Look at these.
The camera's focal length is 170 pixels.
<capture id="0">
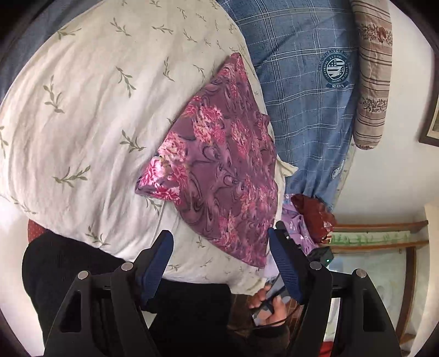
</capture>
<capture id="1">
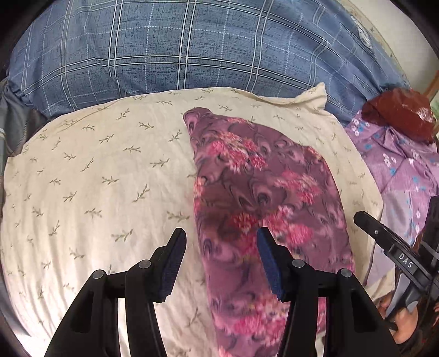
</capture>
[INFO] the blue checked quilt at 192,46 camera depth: 274 mm.
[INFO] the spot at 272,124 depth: 332 mm.
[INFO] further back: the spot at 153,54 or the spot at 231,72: The spot at 231,72.
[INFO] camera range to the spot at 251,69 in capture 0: 362 mm.
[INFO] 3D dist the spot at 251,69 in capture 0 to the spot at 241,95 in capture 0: 167 mm.
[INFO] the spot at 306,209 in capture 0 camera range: 928 mm.
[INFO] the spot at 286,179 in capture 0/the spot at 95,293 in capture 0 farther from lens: The spot at 286,179 in capture 0.
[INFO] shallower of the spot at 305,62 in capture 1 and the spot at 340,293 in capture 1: The spot at 340,293 in capture 1.
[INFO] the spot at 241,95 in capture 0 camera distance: 276 mm.
